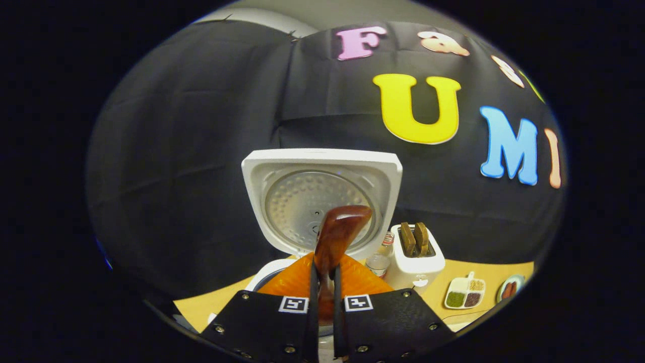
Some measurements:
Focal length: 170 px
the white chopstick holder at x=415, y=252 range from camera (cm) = 30
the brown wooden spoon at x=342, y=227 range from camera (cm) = 9
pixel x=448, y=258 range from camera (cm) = 45
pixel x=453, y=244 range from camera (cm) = 44
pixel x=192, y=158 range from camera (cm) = 53
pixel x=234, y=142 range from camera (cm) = 66
